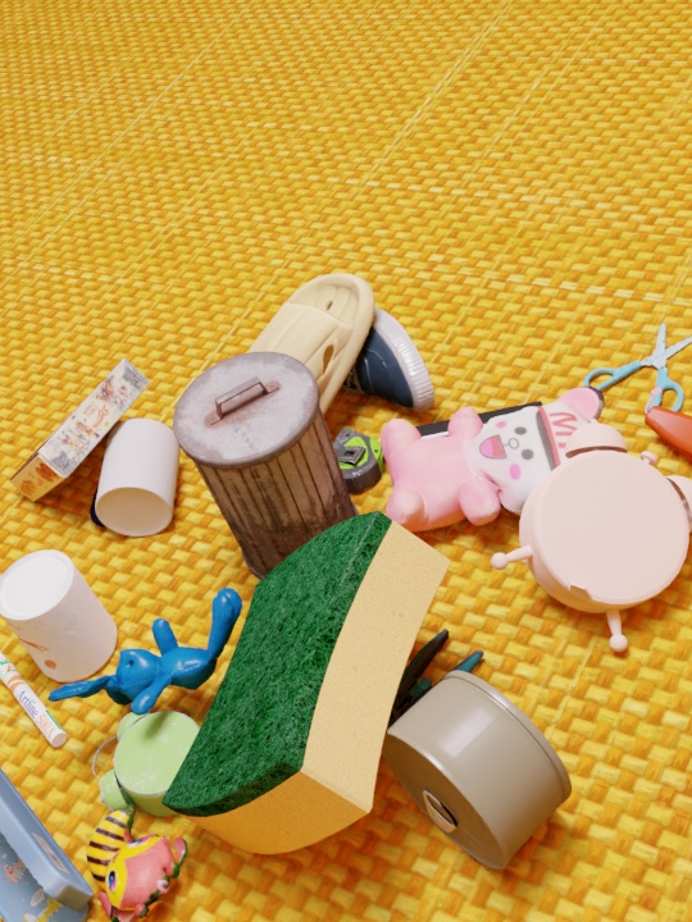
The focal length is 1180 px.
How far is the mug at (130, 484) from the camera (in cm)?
123.1
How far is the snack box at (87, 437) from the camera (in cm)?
126.7
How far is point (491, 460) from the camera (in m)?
1.04
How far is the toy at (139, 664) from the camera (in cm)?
102.4
